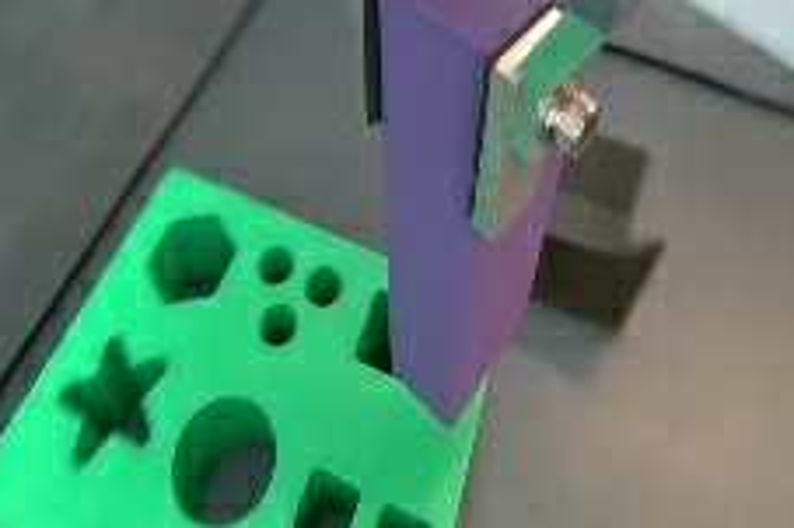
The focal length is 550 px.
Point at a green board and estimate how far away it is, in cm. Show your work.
Pixel: (162, 452)
Edges: (13, 419), (457, 518)
Apparent span = √((457 - 13)² + (518 - 419)²) = 455 px
Physical span ≈ 23.4 cm
Distance from the camera = focal length × physical span / apparent span = 550 × 23.4 / 455 = 28.3 cm
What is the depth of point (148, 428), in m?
0.327
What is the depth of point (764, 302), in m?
0.396
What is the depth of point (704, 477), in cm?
33.6
